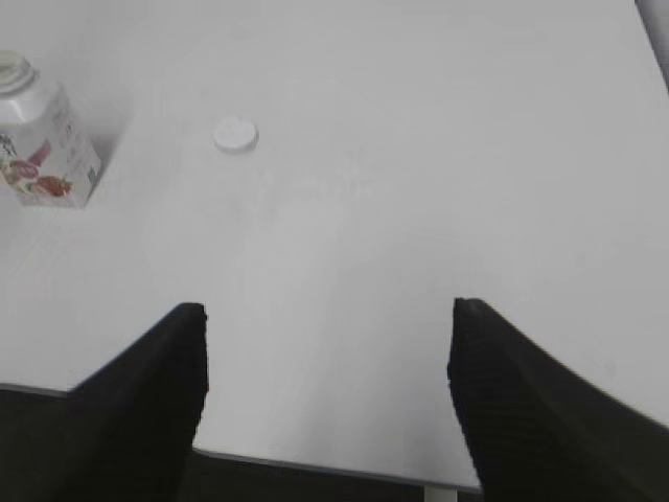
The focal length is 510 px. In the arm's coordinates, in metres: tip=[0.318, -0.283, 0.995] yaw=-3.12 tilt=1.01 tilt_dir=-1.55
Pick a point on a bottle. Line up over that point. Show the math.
Bottle: at (49, 162)
Where the gripper would land: (321, 482)
Gap right in the picture: about -0.201 m
Gap up in the picture: about 0.209 m
Picture right, in the arm's axes = (cos(yaw), sin(yaw)) = (cos(-3.12), sin(-3.12)) = (-1.000, -0.022)
Picture up, in the arm's axes = (-sin(yaw), cos(yaw)) = (0.022, -1.000)
Move = gap right * picture right + gap up * picture up = -0.201 * (-1.000, -0.022) + 0.209 * (0.022, -1.000) = (0.206, -0.205) m
Goal = tip + move = (0.318, -0.283) + (0.206, -0.205) = (0.524, -0.488) m
Length of the move = sqrt(0.206^2 + (-0.205)^2) = 0.291 m
Lined up before moving (within 0.02 m)? 0.291 >= 0.02, so no
